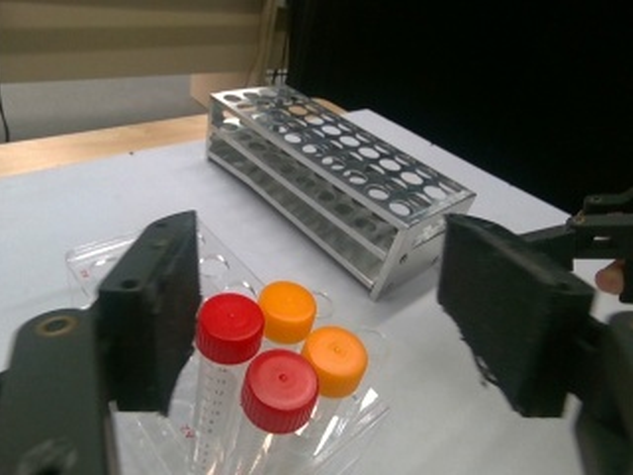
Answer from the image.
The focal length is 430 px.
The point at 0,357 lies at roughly 23 centimeters from the camera.
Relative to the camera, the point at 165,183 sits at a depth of 40 centimeters.
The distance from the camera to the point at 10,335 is 24 centimeters.
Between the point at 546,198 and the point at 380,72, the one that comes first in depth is the point at 546,198.
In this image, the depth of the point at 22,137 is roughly 166 centimeters.
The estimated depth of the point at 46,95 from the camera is 200 centimeters.
